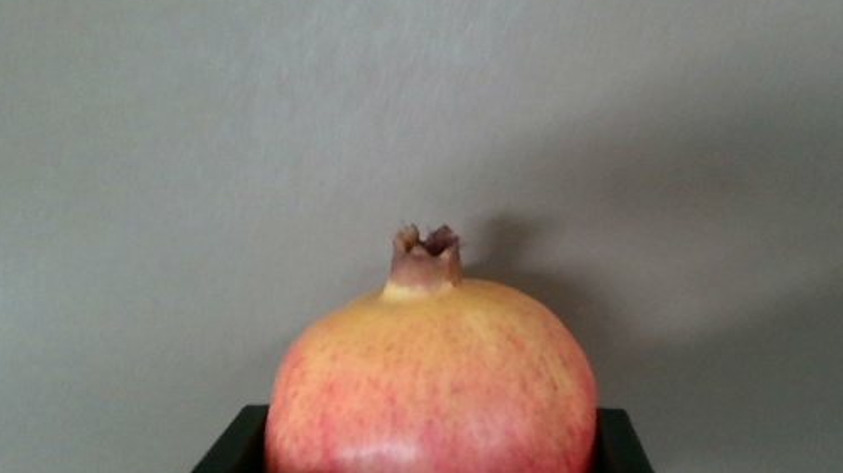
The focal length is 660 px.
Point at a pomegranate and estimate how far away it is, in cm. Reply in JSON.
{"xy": [431, 436], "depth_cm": 11.2}
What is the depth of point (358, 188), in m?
0.186
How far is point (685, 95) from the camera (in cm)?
16.9
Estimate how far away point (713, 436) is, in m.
0.180
